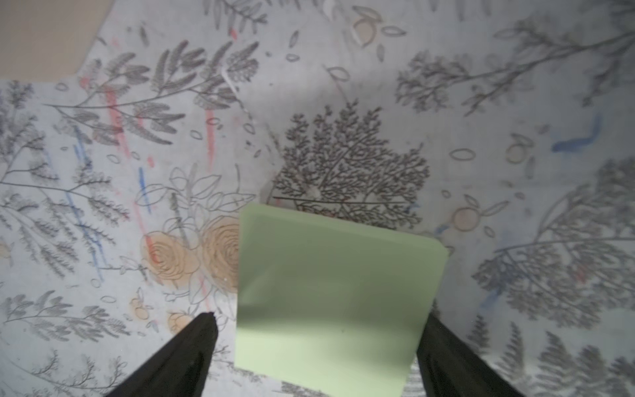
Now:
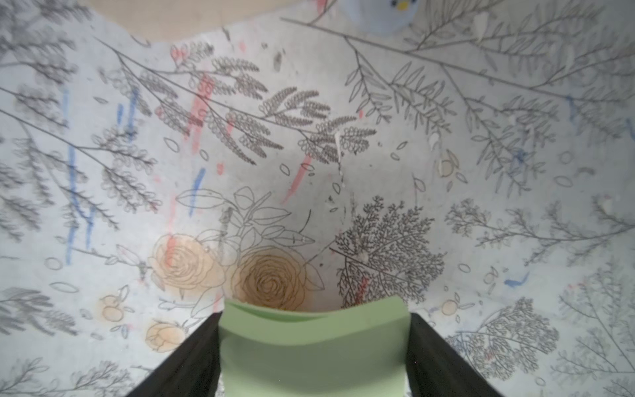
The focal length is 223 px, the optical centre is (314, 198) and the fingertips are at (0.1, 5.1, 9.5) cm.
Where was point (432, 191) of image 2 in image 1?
[359, 73]
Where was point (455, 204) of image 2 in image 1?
[403, 72]
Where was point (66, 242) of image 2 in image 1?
[94, 264]
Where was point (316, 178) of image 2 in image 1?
[225, 128]
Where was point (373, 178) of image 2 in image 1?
[280, 96]
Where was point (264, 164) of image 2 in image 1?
[178, 139]
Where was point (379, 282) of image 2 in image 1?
[347, 216]
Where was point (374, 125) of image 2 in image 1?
[252, 37]
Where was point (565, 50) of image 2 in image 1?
out of view
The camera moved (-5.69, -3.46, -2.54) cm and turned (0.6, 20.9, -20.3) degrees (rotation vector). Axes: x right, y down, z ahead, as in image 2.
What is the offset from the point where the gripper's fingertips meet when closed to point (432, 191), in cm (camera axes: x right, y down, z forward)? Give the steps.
In image 1: (359, 73)
Lens distortion: small
With the camera's turn undone = (359, 73) rotated by (-0.6, -20.9, 20.3) degrees = (317, 89)
Parallax in x = 317 − 432 = -115 px
Pixels from centre = 317 − 314 = 3 px
Depth = (focal length × move right − pixels from centre × move ahead) ÷ parallax = (223 × (-5.69) − 3 × (-2.54)) ÷ (-115) = (-1268.87 − (-7.62)) ÷ (-115) = -1261.25 ÷ (-115) = 11.0 cm
Right of the camera = (x − centre x) × depth ÷ focal length = (432 − 314) × 11.0 ÷ 223 = 5.8 cm
Down from the camera = (y − centre y) × depth ÷ focal length = (191 − 198) × 11.0 ÷ 223 = -0.3 cm
Offset = (right, down, depth) − fingertips = (5.8, -0.3, 11.0) − (0.1, 5.1, 9.5) = (5.7, -5.4, 1.5) cm
Would the fingertips close on that exact spot? no
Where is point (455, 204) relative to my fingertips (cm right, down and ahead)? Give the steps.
In image 1: (403, 72)
Lens distortion: small
With the camera's turn undone = (403, 72) rotated by (-0.6, -20.9, 20.3) degrees = (352, 109)
Parallax in x = 352 − 455 = -103 px
Pixels from centre = 352 − 314 = 38 px
Depth = (focal length × move right − pixels from centre × move ahead) ÷ parallax = (223 × (-5.69) − 38 × (-2.54)) ÷ (-103) = (-1268.87 − (-96.52)) ÷ (-103) = -1172.35 ÷ (-103) = 11.4 cm
Right of the camera = (x − centre x) × depth ÷ focal length = (455 − 314) × 11.4 ÷ 223 = 7.2 cm
Down from the camera = (y − centre y) × depth ÷ focal length = (204 − 198) × 11.4 ÷ 223 = 0.3 cm
Offset = (right, down, depth) − fingertips = (7.2, 0.3, 11.4) − (0.1, 5.1, 9.5) = (7.1, -4.8, 1.9) cm
Would the fingertips close on that exact spot? no
